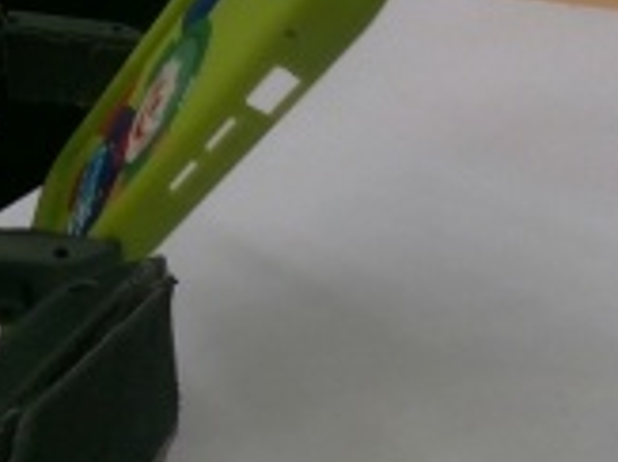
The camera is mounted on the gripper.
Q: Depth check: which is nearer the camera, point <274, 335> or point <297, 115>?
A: Point <274, 335>
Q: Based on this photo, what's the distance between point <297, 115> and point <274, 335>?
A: 0.193 m
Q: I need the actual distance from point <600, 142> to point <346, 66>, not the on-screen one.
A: 0.207 m
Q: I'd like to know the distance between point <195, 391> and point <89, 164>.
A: 0.144 m
